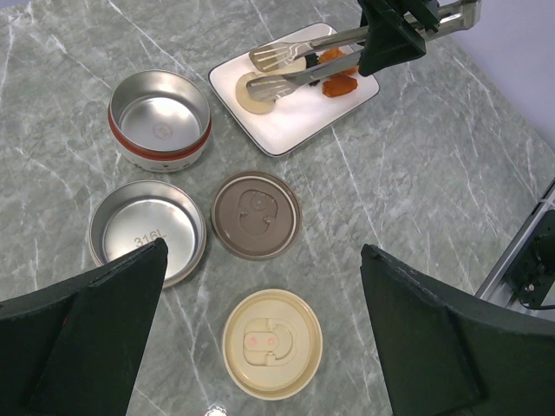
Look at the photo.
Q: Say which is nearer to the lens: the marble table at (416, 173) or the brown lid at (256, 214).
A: the brown lid
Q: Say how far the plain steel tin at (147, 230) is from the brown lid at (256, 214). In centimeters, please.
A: 13.2 cm
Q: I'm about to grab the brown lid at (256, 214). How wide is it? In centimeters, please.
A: 11.4 cm
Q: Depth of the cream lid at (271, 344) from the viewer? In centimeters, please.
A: 39.0 cm
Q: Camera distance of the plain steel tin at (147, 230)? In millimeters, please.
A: 385 mm
